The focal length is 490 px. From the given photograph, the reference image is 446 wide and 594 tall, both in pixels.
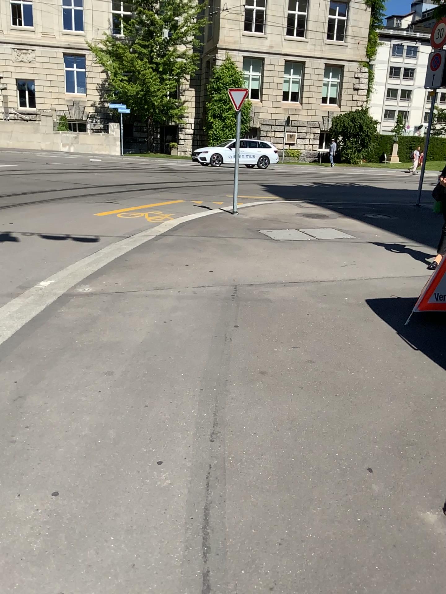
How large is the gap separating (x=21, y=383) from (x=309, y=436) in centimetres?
168

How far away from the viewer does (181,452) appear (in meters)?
2.29

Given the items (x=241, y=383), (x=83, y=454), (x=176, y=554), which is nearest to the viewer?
(x=176, y=554)

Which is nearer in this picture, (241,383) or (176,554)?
(176,554)

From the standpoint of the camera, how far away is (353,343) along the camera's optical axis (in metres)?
3.58

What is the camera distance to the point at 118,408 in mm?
2629

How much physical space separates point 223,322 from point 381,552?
7.32 ft

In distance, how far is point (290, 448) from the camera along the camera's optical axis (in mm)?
2359

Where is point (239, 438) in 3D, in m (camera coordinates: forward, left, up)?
(2.42, -0.08, -0.71)

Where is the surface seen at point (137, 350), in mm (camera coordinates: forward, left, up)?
(3332, 588, -373)

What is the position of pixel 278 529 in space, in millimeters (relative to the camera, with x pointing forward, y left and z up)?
(1871, -208, -889)

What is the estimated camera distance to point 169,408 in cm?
265

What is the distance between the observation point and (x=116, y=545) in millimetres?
1769

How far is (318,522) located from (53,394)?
1.60m

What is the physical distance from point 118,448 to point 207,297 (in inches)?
86.5

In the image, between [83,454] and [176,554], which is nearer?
[176,554]

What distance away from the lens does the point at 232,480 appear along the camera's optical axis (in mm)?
2133

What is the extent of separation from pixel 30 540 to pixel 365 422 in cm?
167

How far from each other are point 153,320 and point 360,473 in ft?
6.94

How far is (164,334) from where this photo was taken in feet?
11.8

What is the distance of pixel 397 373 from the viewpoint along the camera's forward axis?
3184mm

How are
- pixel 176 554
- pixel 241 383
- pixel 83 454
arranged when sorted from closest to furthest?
pixel 176 554
pixel 83 454
pixel 241 383
